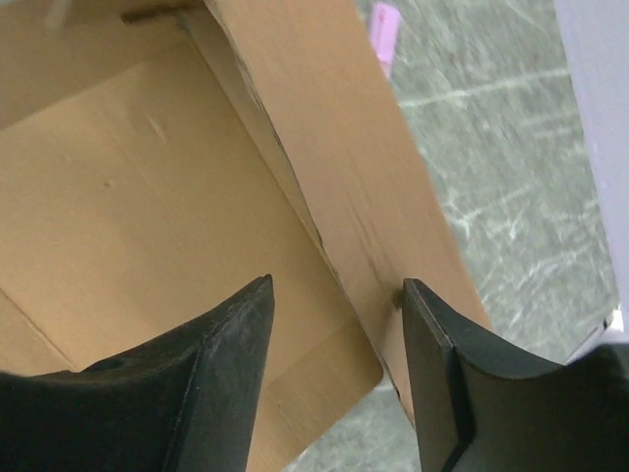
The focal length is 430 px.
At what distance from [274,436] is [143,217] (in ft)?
0.68

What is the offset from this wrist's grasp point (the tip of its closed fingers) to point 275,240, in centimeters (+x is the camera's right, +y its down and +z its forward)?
(-3.8, -1.5, 18.7)

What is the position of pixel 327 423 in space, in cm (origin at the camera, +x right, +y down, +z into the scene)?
(1.2, 16.7, 38.0)

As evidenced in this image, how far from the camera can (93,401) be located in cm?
4.9

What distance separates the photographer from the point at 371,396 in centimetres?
40.2

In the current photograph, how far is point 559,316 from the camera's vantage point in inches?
19.46

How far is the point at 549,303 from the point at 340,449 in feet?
0.97

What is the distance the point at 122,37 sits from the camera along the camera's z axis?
275 mm

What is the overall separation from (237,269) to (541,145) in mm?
341

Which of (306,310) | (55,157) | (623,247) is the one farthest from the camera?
(623,247)

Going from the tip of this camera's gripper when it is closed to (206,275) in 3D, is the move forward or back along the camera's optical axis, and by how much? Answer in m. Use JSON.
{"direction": "forward", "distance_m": 0.173}

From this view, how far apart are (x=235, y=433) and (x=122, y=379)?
0.05 meters

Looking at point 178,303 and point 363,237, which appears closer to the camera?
point 363,237

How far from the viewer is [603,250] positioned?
50.9 cm

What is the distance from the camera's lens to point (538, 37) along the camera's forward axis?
40.8 cm

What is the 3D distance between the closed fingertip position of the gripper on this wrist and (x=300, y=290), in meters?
0.20

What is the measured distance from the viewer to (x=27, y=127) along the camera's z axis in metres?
0.27

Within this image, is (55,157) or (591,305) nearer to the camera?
(55,157)

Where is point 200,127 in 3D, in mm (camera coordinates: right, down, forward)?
(-78, -75, 303)

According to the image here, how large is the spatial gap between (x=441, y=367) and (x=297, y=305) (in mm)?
278

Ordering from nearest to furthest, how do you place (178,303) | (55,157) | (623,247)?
1. (55,157)
2. (178,303)
3. (623,247)

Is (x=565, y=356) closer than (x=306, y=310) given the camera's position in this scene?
No

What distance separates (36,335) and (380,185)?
252 millimetres

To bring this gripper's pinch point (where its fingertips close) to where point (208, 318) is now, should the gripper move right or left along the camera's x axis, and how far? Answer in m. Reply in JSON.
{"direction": "left", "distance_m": 0.034}

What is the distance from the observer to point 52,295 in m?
0.29

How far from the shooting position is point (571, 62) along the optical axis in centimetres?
43.1

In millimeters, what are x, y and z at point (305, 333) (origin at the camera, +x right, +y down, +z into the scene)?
(-7, 81, 358)
